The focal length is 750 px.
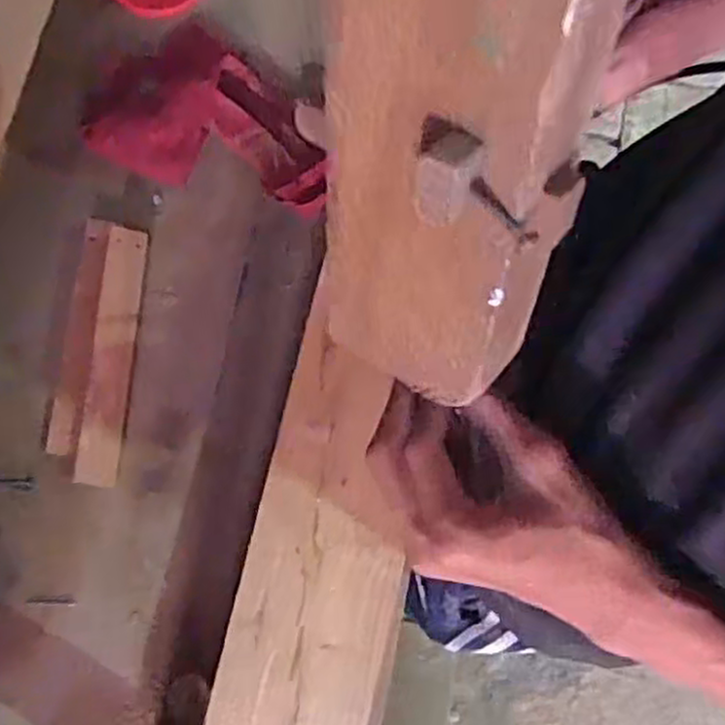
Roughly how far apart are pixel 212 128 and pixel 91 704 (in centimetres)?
51.8

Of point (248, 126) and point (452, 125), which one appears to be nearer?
point (452, 125)

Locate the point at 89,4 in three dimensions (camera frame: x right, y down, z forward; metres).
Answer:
(-0.277, -0.360, 0.749)

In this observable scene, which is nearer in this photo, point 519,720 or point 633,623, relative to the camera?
point 633,623

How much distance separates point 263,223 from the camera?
2.301 feet

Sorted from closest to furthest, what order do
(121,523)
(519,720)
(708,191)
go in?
(708,191) → (121,523) → (519,720)

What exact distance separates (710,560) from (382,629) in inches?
10.96

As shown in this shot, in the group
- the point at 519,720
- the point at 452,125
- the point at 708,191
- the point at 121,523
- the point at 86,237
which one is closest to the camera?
the point at 452,125

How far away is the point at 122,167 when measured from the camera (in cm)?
69.8

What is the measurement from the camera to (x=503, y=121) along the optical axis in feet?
0.664

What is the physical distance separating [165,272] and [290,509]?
9.99 inches

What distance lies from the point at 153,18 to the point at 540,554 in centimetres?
65.8

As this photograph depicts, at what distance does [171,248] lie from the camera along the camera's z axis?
685 mm

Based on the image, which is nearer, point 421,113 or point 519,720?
point 421,113

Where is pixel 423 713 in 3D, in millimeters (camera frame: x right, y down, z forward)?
(110, 651, 1377)

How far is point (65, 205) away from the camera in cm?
68.6

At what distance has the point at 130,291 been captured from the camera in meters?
0.661

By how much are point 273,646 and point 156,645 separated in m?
0.111

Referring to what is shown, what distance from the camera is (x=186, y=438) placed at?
0.642 metres

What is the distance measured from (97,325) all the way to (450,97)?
50.5 centimetres

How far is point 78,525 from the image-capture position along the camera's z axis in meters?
0.606

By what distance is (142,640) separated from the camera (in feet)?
1.912

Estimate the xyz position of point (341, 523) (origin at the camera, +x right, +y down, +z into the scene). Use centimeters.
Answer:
(-1.8, 12.5, 57.6)
